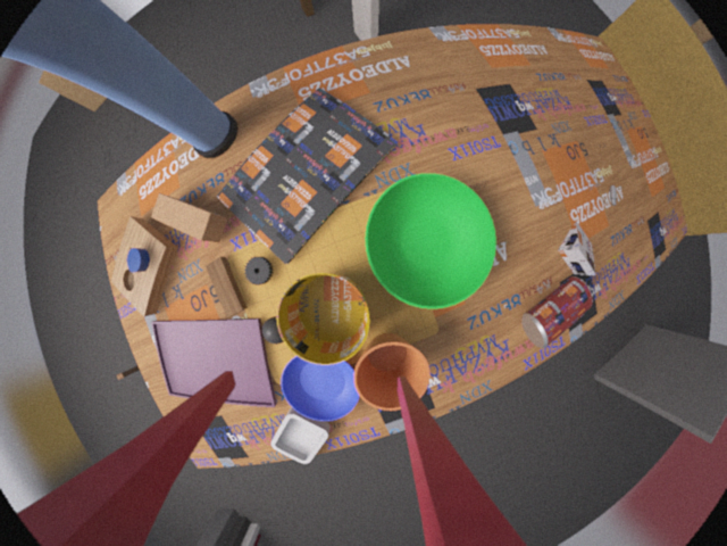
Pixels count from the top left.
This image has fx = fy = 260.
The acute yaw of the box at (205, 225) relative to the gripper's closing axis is 22°.
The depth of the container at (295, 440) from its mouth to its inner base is 0.8 in.
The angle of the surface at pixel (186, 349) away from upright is 90°.
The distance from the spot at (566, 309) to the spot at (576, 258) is 3.8 in.
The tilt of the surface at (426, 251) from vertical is 90°.
